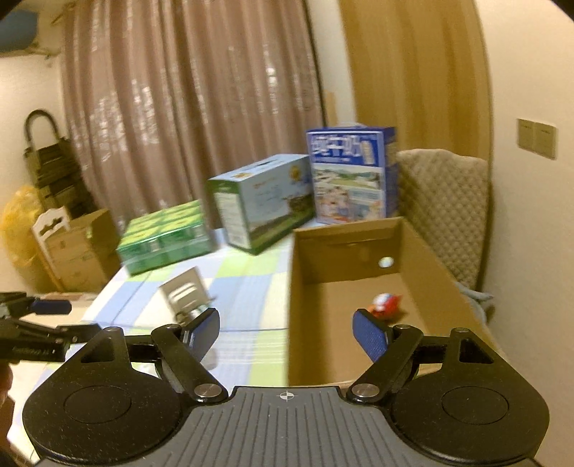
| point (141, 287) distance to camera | 630 millimetres |
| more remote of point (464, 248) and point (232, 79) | point (232, 79) |
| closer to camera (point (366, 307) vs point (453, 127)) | point (366, 307) |
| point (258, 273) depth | 622 millimetres |
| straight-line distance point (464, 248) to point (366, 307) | 551 millimetres |
